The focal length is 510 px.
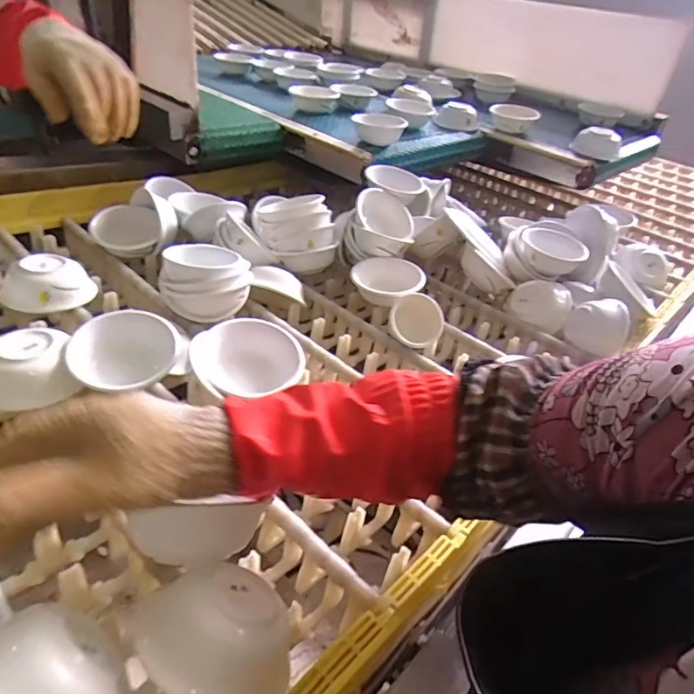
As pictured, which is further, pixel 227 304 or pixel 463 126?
pixel 463 126

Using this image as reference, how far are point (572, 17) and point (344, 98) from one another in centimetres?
73.8

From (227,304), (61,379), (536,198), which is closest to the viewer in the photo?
(61,379)

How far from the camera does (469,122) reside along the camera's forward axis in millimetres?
1125

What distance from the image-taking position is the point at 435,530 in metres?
0.476

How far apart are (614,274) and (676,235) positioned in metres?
0.511

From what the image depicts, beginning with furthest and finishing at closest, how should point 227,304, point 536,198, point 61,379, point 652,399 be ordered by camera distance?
point 536,198, point 227,304, point 61,379, point 652,399

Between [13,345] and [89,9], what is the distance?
777mm

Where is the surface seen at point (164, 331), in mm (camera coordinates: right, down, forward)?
(-211, -18, 598)

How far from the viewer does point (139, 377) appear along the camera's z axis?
1.929 ft

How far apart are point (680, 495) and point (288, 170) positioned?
1.051 m

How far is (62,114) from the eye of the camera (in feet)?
1.900

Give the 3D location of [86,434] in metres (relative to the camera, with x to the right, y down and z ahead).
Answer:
(-0.157, 0.053, 0.317)

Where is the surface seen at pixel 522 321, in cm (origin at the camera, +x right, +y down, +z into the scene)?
(28.3, -4.2, 80.7)

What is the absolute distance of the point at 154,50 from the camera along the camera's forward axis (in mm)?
949

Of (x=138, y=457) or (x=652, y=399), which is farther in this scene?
(x=138, y=457)

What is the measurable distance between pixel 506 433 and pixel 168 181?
0.834 metres

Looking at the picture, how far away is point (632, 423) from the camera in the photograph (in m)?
0.243

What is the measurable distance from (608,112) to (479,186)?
34.2 centimetres

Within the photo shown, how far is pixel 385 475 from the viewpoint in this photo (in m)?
0.379

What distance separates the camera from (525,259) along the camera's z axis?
851 mm

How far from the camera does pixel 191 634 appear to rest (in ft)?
1.034

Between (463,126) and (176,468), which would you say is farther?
(463,126)
